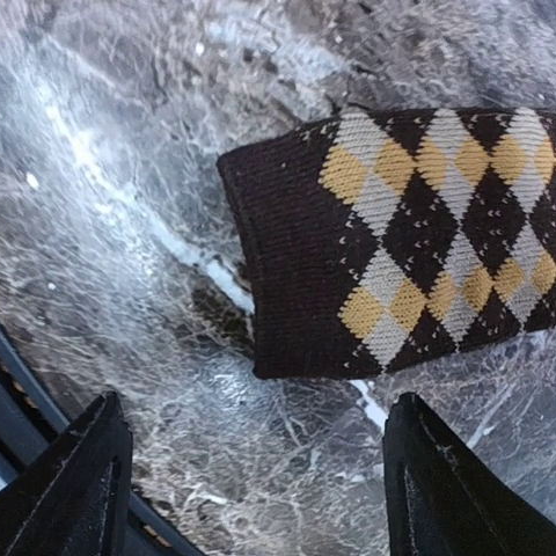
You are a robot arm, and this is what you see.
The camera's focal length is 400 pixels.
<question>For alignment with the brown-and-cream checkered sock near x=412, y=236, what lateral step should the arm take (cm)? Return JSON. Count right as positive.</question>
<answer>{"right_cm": 4.4}</answer>
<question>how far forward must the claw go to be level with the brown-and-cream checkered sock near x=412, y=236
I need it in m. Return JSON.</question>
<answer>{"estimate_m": 0.046}</answer>
